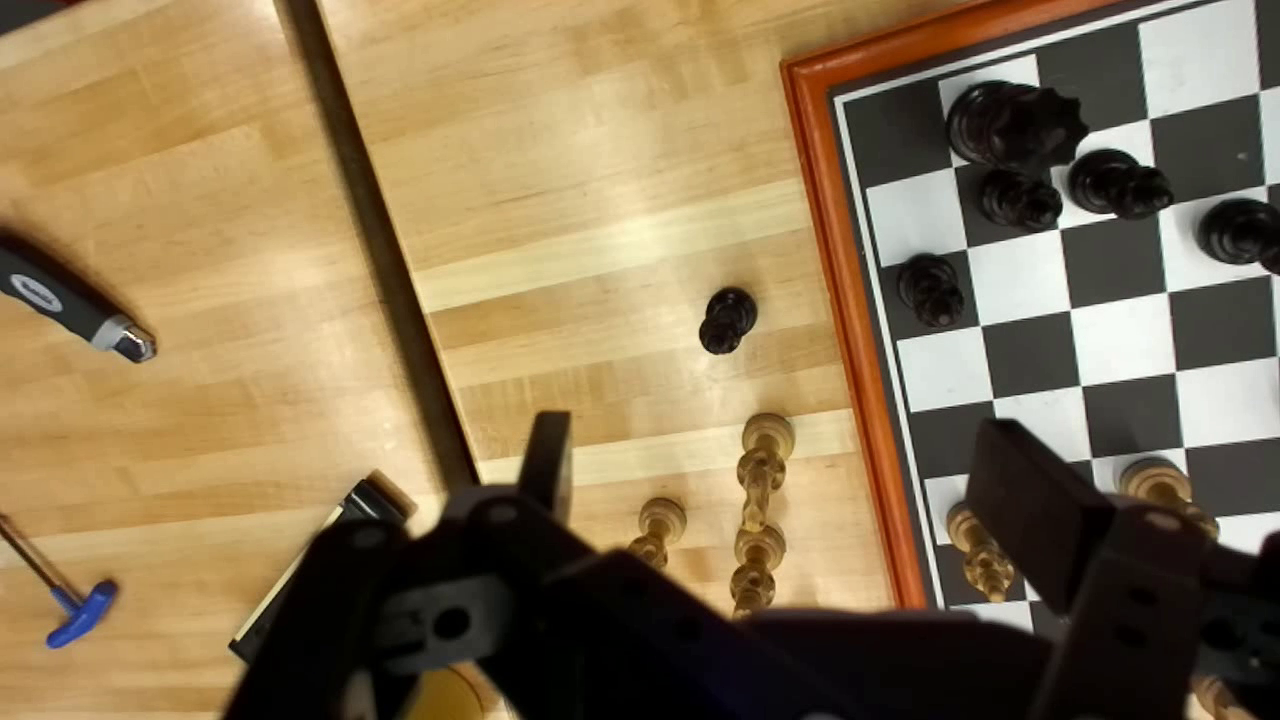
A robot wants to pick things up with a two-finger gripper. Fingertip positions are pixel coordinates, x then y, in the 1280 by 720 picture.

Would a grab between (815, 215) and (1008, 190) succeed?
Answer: No

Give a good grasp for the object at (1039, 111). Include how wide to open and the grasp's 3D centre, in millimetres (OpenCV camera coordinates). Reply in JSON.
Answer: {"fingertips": [[1011, 197], [1028, 58]], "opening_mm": 48, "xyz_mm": [136, -83, 265]}

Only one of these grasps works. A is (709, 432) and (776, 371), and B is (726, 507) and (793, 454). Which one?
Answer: B

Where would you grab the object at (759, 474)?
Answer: [[725, 468], [794, 486]]

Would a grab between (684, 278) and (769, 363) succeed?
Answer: Yes

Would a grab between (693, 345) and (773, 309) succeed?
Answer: Yes

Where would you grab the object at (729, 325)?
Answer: [[694, 298], [764, 337]]

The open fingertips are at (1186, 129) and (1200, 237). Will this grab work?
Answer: No

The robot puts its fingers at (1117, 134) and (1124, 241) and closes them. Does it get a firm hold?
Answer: Yes

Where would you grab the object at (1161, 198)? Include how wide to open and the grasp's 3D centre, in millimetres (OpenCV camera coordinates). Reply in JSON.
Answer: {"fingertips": [[1094, 235], [1143, 136]], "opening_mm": 42, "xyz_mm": [200, -73, 307]}

